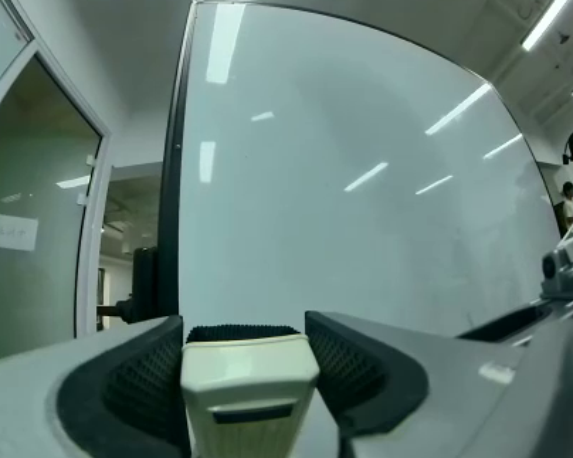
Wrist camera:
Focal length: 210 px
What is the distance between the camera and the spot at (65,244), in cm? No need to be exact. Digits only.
89
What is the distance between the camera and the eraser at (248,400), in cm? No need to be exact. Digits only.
6
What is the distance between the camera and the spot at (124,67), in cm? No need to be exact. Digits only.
125
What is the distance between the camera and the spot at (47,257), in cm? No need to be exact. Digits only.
74
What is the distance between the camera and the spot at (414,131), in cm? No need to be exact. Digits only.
33
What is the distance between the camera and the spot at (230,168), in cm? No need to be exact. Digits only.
22
